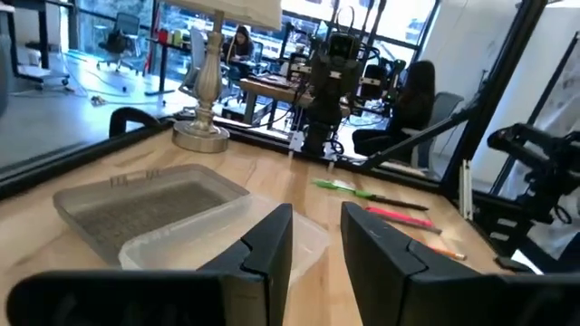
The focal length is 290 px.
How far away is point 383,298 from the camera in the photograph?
6.9cm

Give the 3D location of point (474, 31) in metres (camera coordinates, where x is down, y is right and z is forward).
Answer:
(-1.570, 2.120, 3.374)

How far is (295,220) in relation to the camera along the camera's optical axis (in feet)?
1.54

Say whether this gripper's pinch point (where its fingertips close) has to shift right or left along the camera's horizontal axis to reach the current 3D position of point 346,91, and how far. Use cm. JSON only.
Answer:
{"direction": "right", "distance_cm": 9.3}

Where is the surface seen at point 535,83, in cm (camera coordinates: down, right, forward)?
(-79.1, 233.0, 278.1)

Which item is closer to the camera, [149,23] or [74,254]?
[74,254]

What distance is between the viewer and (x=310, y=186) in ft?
2.00

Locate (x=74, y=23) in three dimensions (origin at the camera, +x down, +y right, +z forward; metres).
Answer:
(-2.127, -3.226, 4.308)

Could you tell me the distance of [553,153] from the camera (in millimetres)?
776

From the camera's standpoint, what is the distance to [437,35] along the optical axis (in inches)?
136.15

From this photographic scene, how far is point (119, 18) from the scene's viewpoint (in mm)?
4384

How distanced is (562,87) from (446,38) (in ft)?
4.59

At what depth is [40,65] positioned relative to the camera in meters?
3.63

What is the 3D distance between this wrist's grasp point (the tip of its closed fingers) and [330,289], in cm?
27.1

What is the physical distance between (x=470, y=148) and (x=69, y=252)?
808 millimetres

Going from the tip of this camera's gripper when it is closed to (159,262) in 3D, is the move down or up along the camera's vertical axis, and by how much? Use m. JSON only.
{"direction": "down", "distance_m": 0.081}

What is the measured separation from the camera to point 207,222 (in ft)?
1.18

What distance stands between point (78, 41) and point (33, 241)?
541.6 cm

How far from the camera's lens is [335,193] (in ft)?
2.00

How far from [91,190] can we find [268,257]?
393mm

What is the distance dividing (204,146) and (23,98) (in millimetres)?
3519

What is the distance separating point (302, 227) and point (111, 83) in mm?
4595

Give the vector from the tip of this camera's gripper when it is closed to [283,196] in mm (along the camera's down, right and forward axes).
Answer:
(37, -26, 427)

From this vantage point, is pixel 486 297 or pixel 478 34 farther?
pixel 478 34

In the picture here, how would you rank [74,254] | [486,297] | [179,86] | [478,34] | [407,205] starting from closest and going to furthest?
[486,297], [74,254], [407,205], [478,34], [179,86]

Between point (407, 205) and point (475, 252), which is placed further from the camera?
point (407, 205)

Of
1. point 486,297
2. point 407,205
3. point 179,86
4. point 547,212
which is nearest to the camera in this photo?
point 486,297
